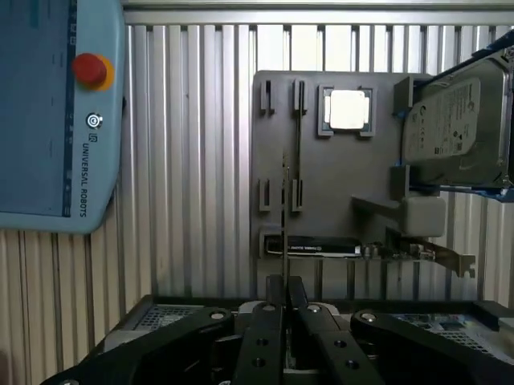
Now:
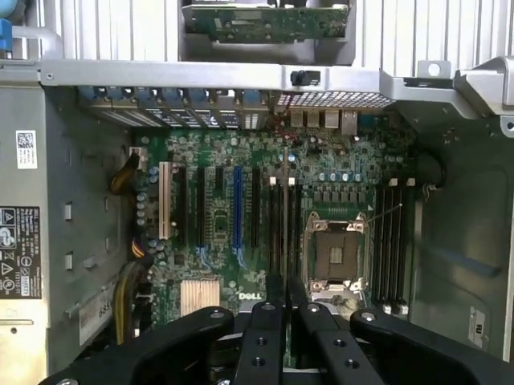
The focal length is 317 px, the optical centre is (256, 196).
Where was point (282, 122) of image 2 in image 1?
hidden
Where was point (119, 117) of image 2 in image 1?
hidden
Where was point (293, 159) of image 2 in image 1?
hidden
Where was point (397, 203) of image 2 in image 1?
out of view
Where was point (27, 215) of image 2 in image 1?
out of view
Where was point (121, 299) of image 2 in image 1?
out of view
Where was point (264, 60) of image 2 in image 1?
hidden
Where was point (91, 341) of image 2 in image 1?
out of view
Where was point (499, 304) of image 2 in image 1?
out of view
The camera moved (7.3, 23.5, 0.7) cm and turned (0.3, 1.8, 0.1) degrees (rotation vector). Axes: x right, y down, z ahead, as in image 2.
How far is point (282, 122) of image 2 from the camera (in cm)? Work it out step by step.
Same point in image 1: hidden, so can't triangulate
Depth by eye ≈ 35.0 cm
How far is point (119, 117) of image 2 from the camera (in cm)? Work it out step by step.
Same point in image 1: hidden, so can't triangulate
Depth by eye ≈ 29.0 cm
